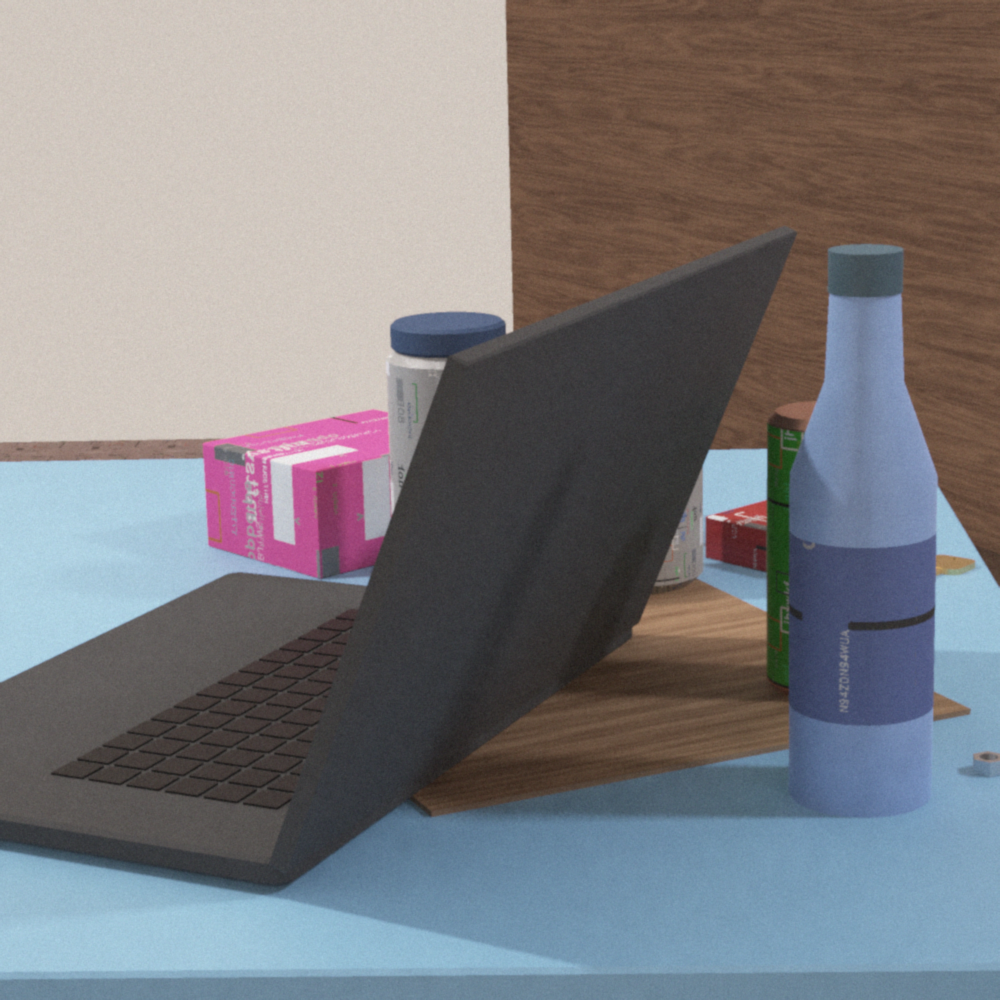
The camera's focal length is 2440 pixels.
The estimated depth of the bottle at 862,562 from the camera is ninety-eight centimetres.
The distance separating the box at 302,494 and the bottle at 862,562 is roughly forty-eight centimetres.
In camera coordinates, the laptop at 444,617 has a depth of ninety-six centimetres.
